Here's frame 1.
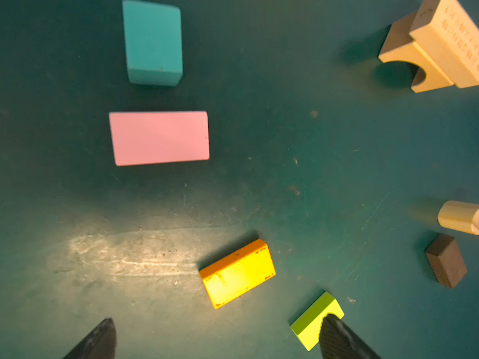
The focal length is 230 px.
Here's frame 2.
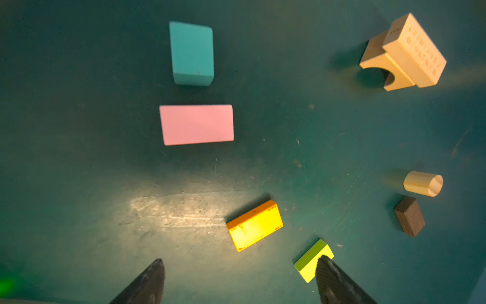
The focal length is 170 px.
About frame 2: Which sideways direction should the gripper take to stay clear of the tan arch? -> left
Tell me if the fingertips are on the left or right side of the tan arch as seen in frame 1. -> left
